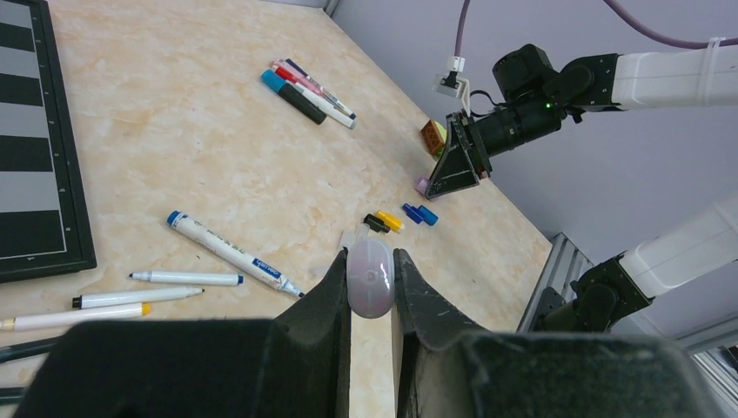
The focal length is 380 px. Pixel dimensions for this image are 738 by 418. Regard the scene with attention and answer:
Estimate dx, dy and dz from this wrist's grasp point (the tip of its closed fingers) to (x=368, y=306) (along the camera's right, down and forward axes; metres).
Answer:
(-0.002, 0.009, -0.038)

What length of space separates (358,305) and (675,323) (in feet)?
2.82

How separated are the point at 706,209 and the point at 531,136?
207 millimetres

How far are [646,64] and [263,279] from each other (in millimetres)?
460

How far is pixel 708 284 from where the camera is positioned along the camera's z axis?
665 millimetres

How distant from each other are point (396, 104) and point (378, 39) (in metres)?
0.22

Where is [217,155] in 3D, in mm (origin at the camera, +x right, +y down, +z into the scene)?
(-172, -58, 408)

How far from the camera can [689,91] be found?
0.39 m

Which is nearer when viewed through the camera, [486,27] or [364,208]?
[364,208]

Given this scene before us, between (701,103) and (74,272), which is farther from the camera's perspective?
(701,103)

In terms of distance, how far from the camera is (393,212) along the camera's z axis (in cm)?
51.8

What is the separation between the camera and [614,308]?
43.6cm

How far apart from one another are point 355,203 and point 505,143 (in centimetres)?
22.3

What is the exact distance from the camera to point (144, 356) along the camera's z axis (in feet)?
0.11

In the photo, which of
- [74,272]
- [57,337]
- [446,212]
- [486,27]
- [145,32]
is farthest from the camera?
[486,27]

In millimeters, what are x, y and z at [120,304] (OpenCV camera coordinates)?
(-183, 68, 267)

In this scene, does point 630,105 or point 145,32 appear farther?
point 145,32

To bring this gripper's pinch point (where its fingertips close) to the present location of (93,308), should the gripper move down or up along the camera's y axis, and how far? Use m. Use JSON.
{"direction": "down", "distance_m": 0.049}

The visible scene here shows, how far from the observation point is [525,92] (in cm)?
51.1

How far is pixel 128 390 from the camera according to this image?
1.23 inches

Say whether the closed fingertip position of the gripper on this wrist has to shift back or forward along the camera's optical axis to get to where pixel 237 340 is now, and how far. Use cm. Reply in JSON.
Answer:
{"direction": "back", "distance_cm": 11.5}

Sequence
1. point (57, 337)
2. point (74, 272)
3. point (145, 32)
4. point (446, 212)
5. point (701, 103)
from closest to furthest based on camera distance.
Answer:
point (57, 337), point (74, 272), point (701, 103), point (145, 32), point (446, 212)

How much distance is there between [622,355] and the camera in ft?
0.11

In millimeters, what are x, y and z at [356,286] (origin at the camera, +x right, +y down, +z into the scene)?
(-5, 22, 110)

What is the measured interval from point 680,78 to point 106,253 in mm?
562

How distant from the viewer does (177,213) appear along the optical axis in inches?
12.85

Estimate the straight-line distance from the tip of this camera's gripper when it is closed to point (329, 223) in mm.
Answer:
294
